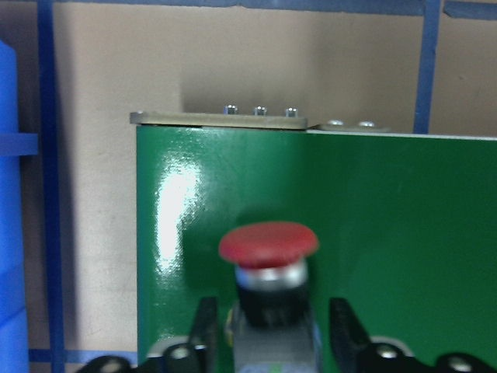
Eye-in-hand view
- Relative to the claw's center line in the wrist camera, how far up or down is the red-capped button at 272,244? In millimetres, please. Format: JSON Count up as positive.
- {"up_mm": 40}
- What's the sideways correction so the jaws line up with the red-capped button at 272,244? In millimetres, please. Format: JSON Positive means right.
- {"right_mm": -4}
